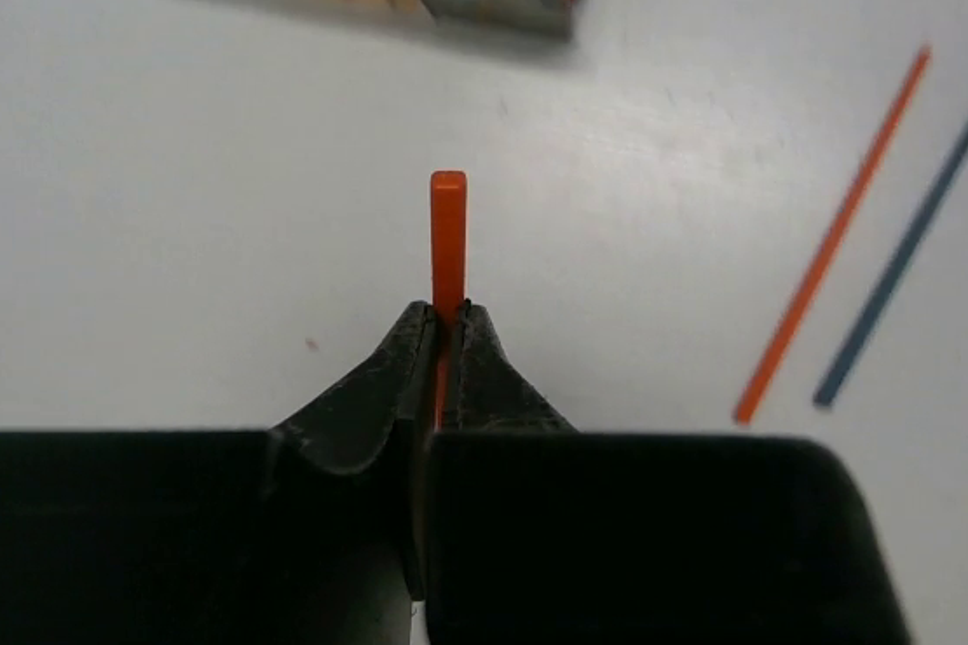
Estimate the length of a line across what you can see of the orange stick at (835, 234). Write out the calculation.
True size: about 19.0 cm
Opposite edges: (739, 423), (931, 49)
Apparent size = sqrt((931 - 739)^2 + (423 - 49)^2) = 420 px
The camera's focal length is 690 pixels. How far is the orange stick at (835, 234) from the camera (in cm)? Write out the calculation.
Depth = focal length * true size / apparent size = 690 * 19.0 / 420 = 31.2 cm
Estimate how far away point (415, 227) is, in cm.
34.3
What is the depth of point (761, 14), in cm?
31.8
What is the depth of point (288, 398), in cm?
35.3
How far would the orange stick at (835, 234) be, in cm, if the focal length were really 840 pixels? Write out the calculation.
Depth = focal length * true size / apparent size = 840 * 19.0 / 420 = 38.0 cm
